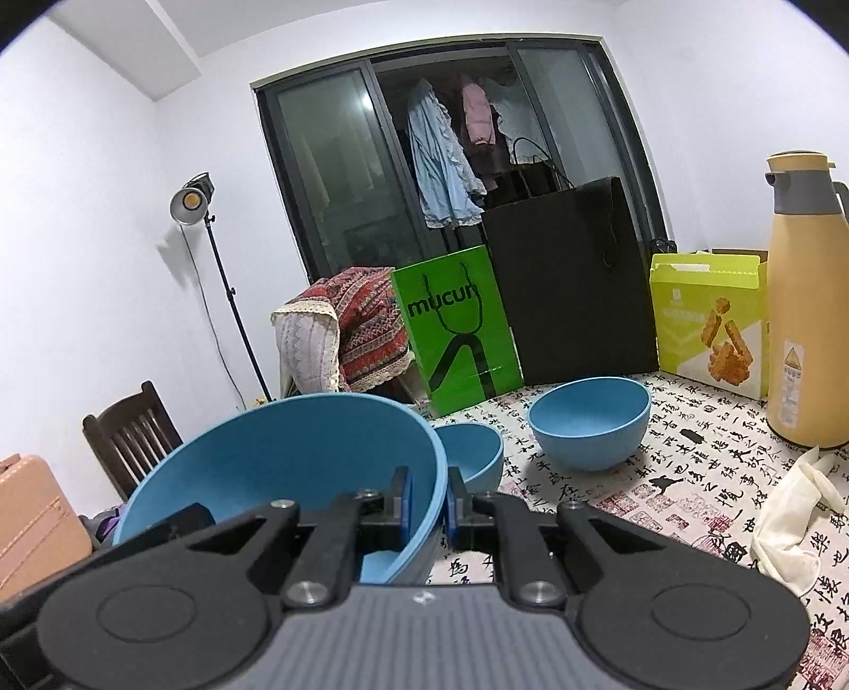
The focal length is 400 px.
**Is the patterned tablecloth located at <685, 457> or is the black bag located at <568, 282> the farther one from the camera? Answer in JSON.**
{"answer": "black bag"}

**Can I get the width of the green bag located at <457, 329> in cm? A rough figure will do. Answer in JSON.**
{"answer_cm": 18}

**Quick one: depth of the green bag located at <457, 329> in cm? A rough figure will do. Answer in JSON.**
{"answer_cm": 70}

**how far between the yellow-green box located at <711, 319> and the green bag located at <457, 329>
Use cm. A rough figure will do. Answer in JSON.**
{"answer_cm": 43}

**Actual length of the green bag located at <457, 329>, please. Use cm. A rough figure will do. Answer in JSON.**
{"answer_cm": 28}

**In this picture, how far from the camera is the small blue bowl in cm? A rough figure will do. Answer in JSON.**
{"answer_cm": 49}

